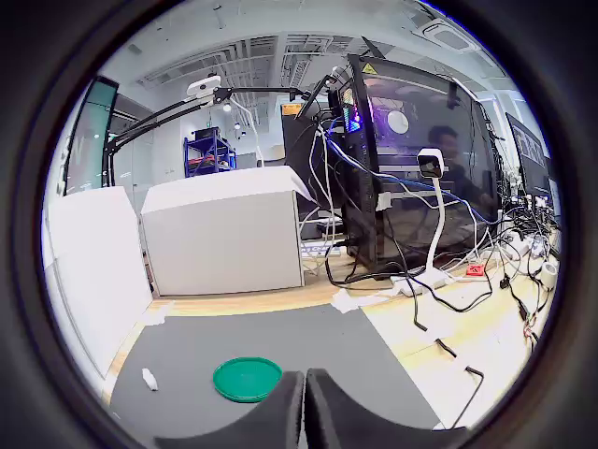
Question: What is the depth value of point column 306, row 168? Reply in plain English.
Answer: Roughly 63.4 cm.

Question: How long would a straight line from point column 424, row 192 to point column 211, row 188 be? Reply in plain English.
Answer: Approximately 42.7 cm.

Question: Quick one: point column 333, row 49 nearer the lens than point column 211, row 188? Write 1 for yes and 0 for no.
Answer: 0

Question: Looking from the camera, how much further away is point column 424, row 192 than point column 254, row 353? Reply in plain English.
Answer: Point column 424, row 192 is 16.6 cm farther back.

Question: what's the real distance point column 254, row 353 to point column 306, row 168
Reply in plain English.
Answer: roughly 45.4 cm

